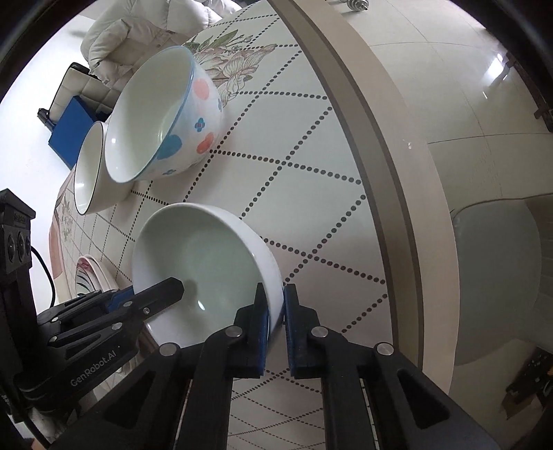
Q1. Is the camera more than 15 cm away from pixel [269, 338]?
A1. No.

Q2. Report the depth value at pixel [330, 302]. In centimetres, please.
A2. 14.0 cm.

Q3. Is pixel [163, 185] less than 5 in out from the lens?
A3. No.

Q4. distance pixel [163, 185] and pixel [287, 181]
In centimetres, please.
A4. 13.1 cm.

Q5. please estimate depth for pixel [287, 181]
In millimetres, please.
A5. 144 mm.

